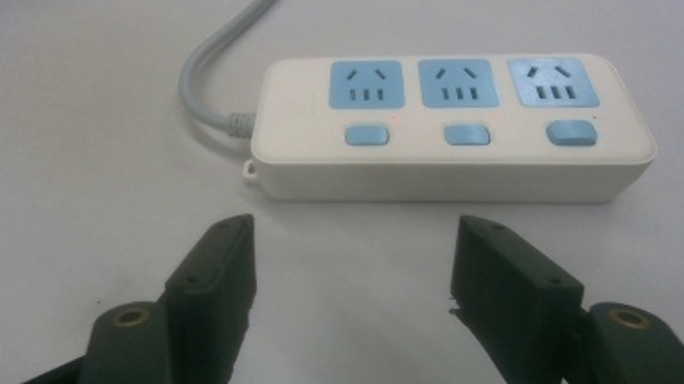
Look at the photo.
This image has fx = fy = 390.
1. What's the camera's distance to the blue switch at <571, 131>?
15.7cm
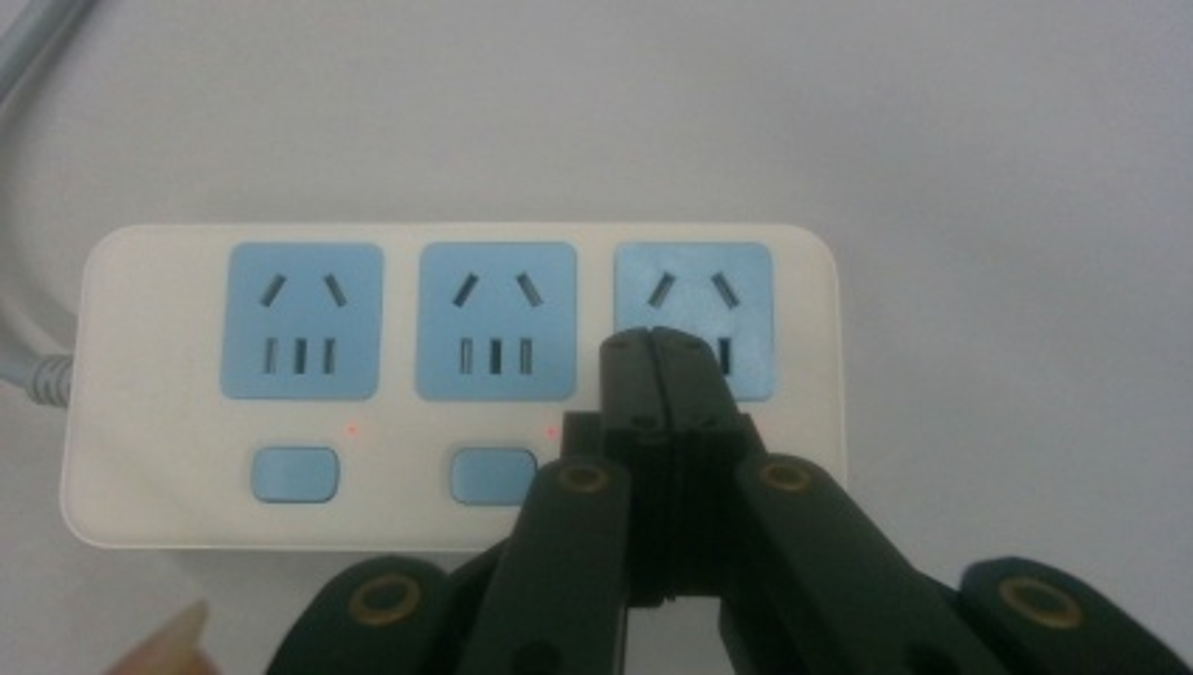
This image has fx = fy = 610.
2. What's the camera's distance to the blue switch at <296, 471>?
12.7cm
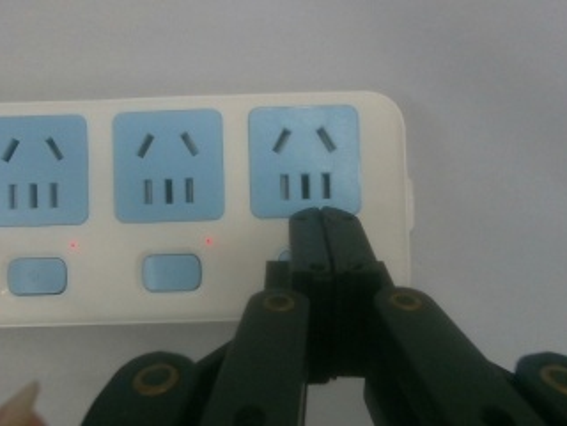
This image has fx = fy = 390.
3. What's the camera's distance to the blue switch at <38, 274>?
11.8cm
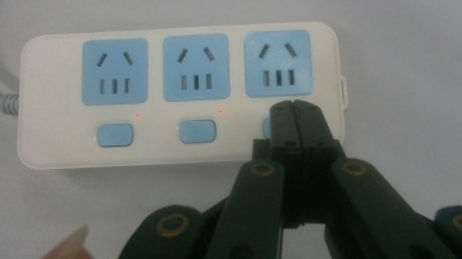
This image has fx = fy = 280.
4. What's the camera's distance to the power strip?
14.2cm
